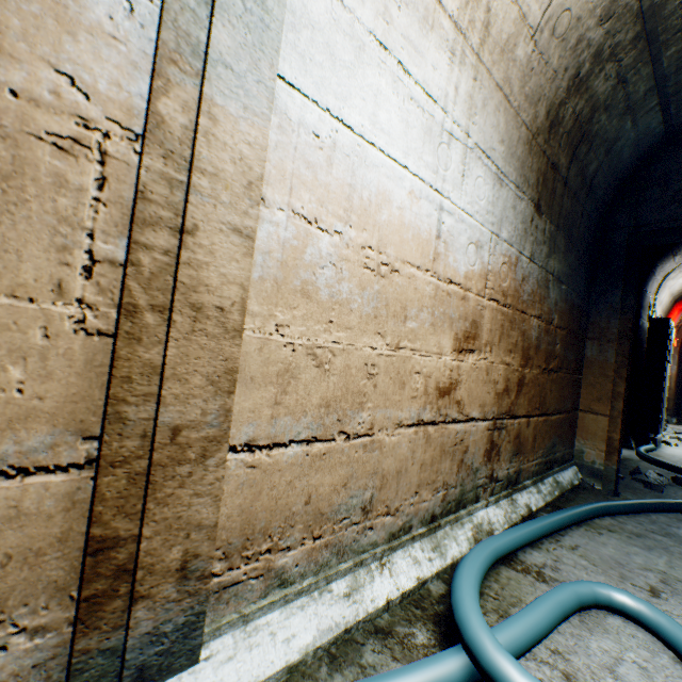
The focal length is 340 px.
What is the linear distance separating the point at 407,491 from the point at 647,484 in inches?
120

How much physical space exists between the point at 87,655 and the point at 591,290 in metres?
3.84

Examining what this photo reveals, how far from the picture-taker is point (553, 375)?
256cm

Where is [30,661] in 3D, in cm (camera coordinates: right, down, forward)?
(-58, 60, 64)

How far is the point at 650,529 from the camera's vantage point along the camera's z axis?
220 cm

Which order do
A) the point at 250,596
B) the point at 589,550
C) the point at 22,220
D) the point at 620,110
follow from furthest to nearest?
1. the point at 620,110
2. the point at 589,550
3. the point at 250,596
4. the point at 22,220

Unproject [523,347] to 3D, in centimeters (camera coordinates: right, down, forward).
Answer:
(115, 4, 214)

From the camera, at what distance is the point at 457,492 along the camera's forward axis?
169cm

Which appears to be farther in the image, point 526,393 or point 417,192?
point 526,393

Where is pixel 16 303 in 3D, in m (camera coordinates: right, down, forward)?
(-0.57, -0.07, 0.60)

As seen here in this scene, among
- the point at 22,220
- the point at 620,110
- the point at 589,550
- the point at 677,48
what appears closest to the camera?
the point at 22,220

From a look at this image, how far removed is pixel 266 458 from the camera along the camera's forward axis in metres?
0.95

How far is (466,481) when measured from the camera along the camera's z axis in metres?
1.75

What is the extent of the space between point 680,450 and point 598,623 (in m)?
5.93

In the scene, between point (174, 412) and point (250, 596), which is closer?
point (174, 412)

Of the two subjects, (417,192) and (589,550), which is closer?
(417,192)

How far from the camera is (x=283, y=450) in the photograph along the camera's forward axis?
0.99 meters

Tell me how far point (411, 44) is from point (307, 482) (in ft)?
5.16

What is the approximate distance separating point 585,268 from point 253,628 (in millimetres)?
3401

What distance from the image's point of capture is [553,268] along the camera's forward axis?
241cm

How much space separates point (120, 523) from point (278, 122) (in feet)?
3.34

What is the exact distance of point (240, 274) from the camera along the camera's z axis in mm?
826

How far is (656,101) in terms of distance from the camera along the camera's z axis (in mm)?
2443
